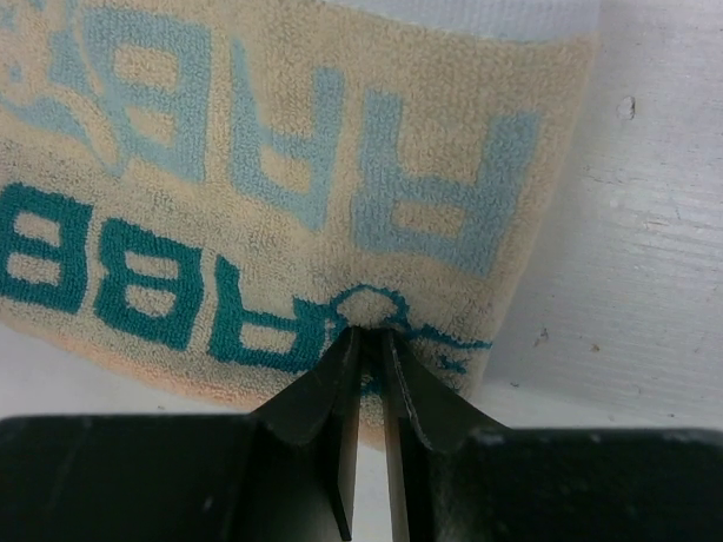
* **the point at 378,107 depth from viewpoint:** 0.110 m
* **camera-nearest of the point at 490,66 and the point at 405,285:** the point at 490,66
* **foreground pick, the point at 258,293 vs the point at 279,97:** the point at 279,97
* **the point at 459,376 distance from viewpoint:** 0.138 m
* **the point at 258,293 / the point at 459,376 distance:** 0.066 m
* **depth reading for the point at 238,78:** 0.116 m
